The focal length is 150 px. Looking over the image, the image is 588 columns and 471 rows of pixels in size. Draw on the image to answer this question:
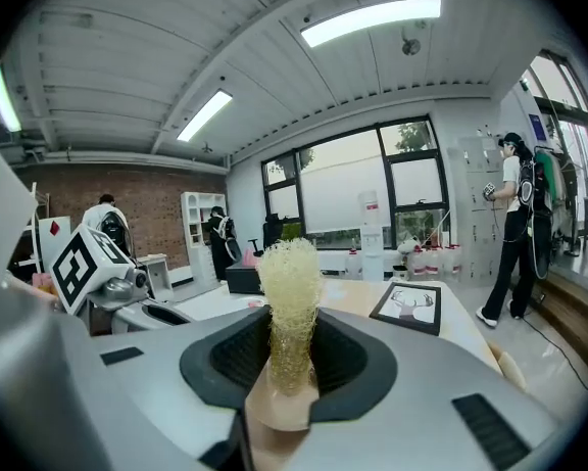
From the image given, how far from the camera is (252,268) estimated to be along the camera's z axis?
0.517m

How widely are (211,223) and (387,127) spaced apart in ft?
12.038

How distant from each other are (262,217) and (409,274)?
301.0 centimetres

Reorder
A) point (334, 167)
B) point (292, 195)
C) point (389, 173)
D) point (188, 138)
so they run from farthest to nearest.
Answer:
point (292, 195), point (334, 167), point (389, 173), point (188, 138)

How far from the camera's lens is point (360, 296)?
0.428 m

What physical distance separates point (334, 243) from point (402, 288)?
259.8 cm

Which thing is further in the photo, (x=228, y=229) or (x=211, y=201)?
(x=211, y=201)

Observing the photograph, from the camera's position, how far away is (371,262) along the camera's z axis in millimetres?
2065

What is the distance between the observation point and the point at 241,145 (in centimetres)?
312.3

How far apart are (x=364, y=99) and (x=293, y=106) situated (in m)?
1.207

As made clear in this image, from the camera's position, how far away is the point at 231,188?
3.837 meters

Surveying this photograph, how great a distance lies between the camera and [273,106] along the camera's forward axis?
2055 mm

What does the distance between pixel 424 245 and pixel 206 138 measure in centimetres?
429.3

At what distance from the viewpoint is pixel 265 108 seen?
207.5 centimetres

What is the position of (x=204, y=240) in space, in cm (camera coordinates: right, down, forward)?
(-198.6, 12.2, 313.0)

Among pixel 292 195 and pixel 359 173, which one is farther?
pixel 292 195

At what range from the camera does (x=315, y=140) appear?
110.72 inches

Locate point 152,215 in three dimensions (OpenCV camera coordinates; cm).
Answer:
(-281.6, -39.2, 239.1)

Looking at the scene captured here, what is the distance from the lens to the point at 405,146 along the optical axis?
207.6 cm

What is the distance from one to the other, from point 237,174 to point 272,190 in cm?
113.5

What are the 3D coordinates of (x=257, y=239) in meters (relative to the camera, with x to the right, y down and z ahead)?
(-0.864, 0.100, 3.607)

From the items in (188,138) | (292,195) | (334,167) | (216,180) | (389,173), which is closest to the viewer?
(188,138)

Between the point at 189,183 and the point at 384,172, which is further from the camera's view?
the point at 189,183
